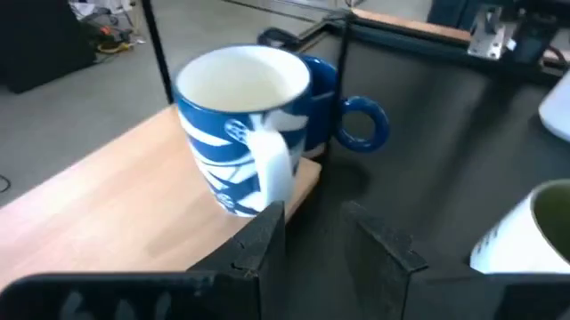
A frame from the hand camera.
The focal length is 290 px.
Question: If the bright blue coffee mug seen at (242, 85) and the handle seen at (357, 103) were packed in a box in reverse order from how the photo shows them, which side would the handle be on, right or left?
Answer: left

Question: The gripper is over the handle and must go to the bright blue coffee mug. Which way across the image should it move, left or right?
Answer: left

Question: Does the handle miss out on being the less distant of it and the bright blue coffee mug from the lens?
Answer: yes

